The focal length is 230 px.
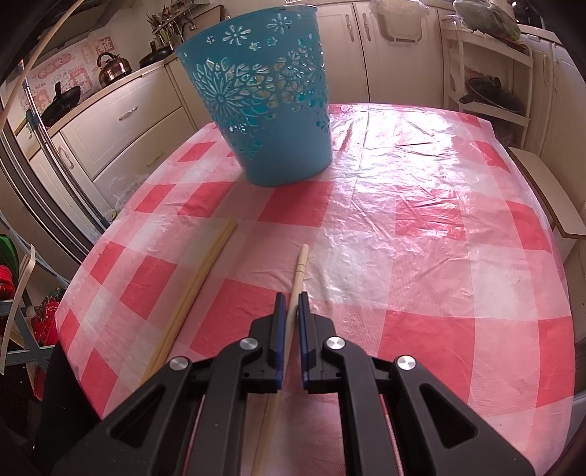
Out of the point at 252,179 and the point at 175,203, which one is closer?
the point at 252,179

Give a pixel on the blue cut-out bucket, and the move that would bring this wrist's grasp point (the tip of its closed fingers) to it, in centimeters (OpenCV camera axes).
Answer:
(262, 95), offset (-2.3, -14.4, 0.6)

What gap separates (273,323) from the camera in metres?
0.092

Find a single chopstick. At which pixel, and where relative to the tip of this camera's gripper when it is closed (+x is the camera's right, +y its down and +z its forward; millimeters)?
[299, 267], offset (3, -22, 16)

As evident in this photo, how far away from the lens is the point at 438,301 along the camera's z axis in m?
0.105

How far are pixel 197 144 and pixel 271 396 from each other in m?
0.395

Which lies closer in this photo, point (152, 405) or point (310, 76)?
point (152, 405)

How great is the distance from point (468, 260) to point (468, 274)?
1.1 centimetres

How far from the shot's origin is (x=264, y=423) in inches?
3.43

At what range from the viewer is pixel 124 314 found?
153 mm

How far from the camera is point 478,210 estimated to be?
0.133 meters

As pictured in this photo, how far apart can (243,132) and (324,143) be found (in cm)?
7.5

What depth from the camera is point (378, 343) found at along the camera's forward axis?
103 millimetres

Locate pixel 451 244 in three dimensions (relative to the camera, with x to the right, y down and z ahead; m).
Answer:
(0.107, -0.001, 0.125)

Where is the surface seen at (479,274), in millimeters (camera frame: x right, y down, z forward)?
(117, 18, 105)

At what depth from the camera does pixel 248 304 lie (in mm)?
138

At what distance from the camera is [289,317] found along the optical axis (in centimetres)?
12.4

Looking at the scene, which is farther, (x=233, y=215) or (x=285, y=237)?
(x=233, y=215)

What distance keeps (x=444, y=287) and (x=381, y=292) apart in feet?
0.131
